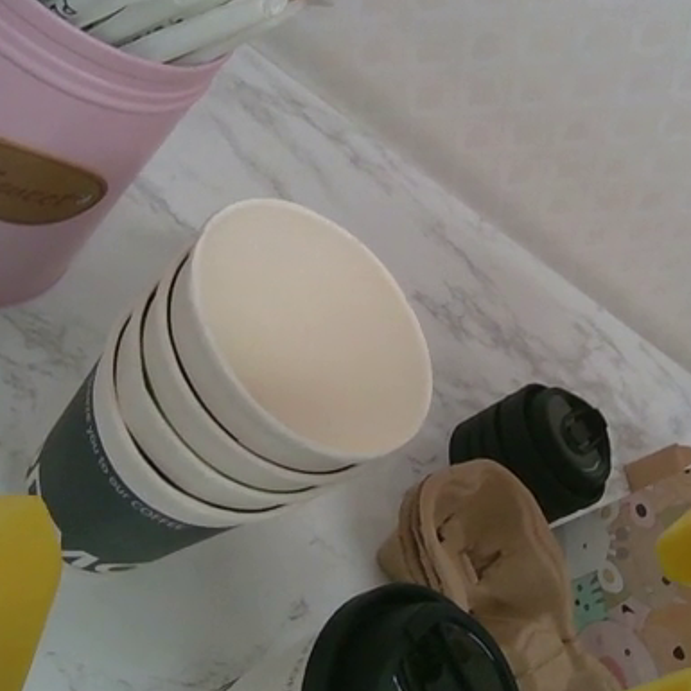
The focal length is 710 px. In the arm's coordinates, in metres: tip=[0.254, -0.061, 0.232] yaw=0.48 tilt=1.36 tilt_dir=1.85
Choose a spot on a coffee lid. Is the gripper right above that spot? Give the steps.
Coffee lid: pixel (410, 682)
Going straight down, the gripper lands: left of the picture
Offset right in the picture: about 0.093 m
Offset up in the picture: about 0.021 m
Picture right, in the arm's axes = (cos(yaw), sin(yaw)) = (cos(0.48), sin(0.48)) = (0.887, 0.462)
Picture up, in the arm's axes = (-sin(yaw), cos(yaw)) = (-0.462, 0.887)
Move = offset right * picture right + offset up * picture up = 0.093 * (0.887, 0.462) + 0.021 * (-0.462, 0.887) = (0.073, 0.062) m
Target = tip + move = (0.254, -0.061) + (0.073, 0.062) = (0.327, 0.001) m
Distance to move = sqrt(0.073^2 + 0.062^2) = 0.096 m
Lined up (within 0.02 m)? 0.096 >= 0.02, so no
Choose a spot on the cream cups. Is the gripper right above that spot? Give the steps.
Cream cups: pixel (289, 332)
Going straight down, the gripper lands: left of the picture
Offset right in the picture: about 0.028 m
Offset up in the picture: about 0.116 m
Picture right, in the arm's axes = (cos(yaw), sin(yaw)) = (cos(0.48), sin(0.48)) = (0.887, 0.462)
Picture up, in the arm's axes = (-sin(yaw), cos(yaw)) = (-0.462, 0.887)
Move = offset right * picture right + offset up * picture up = 0.028 * (0.887, 0.462) + 0.116 * (-0.462, 0.887) = (-0.029, 0.116) m
Target = tip + move = (0.254, -0.061) + (-0.029, 0.116) = (0.225, 0.055) m
Distance to move = sqrt((-0.029)^2 + 0.116^2) = 0.120 m
Lined up (within 0.02 m)? 0.120 >= 0.02, so no
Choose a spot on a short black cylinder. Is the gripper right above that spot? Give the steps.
Short black cylinder: pixel (541, 446)
Going straight down, the gripper lands: left of the picture
Offset right in the picture: about 0.252 m
Offset up in the picture: about 0.203 m
Picture right, in the arm's axes = (cos(yaw), sin(yaw)) = (cos(0.48), sin(0.48)) = (0.887, 0.462)
Picture up, in the arm's axes = (-sin(yaw), cos(yaw)) = (-0.462, 0.887)
Move = offset right * picture right + offset up * picture up = 0.252 * (0.887, 0.462) + 0.203 * (-0.462, 0.887) = (0.130, 0.296) m
Target = tip + move = (0.254, -0.061) + (0.130, 0.296) = (0.384, 0.235) m
Distance to move = sqrt(0.130^2 + 0.296^2) = 0.323 m
Lined up (within 0.02 m)? 0.323 >= 0.02, so no
